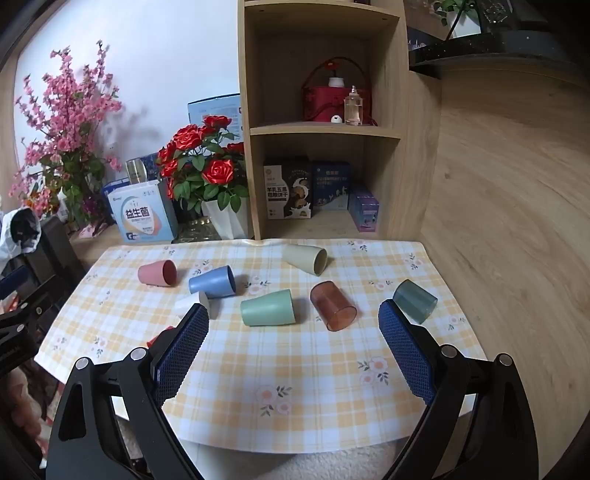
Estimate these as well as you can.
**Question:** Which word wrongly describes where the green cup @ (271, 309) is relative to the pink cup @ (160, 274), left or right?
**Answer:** Left

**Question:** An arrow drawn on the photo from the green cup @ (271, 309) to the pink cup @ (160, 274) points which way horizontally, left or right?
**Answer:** Left

